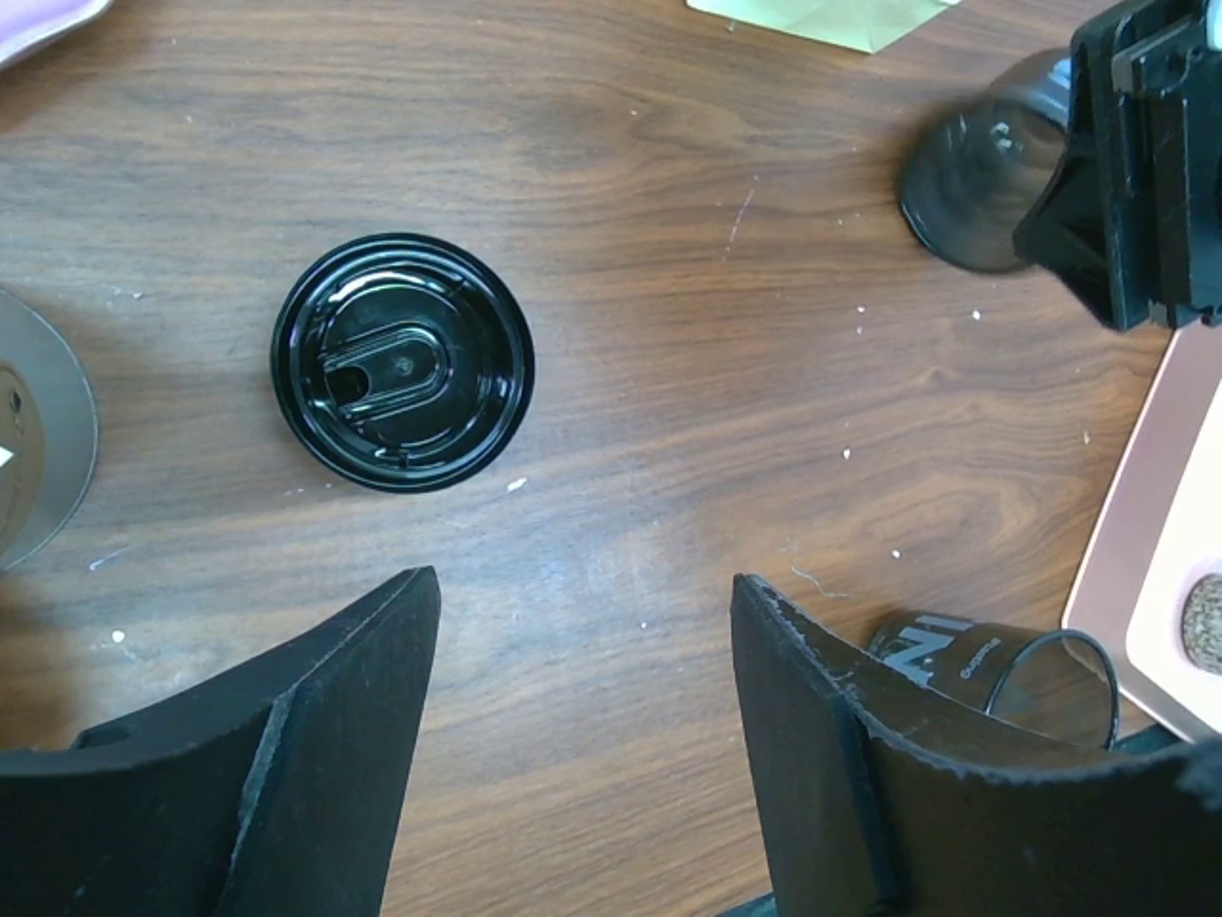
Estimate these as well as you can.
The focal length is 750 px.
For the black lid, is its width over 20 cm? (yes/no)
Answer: no
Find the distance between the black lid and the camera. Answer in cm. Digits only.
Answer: 27.0
